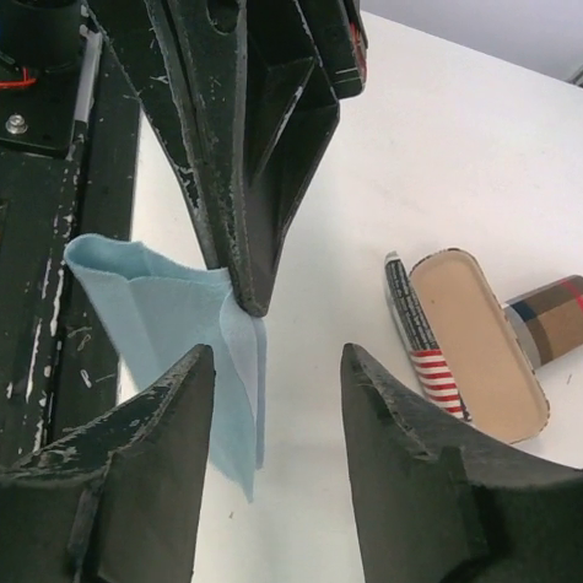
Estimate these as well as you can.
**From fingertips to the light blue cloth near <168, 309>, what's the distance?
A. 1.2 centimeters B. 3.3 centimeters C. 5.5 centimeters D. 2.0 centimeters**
B.

